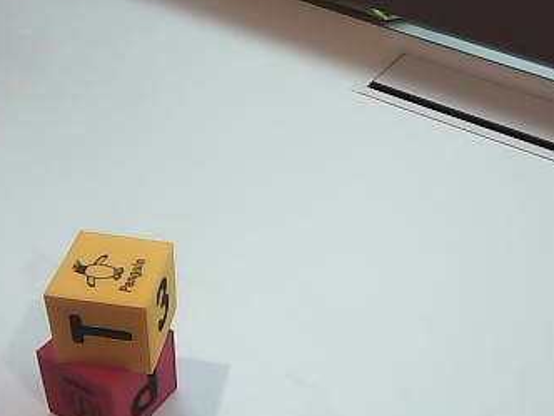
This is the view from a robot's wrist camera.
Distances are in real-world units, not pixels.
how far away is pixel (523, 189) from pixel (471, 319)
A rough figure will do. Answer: 17 centimeters
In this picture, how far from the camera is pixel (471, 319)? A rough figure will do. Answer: 50 centimeters
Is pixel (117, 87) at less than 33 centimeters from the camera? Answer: No
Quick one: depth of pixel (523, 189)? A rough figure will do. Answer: 63 centimeters
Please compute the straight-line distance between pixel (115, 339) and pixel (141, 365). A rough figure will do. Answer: 2 centimeters
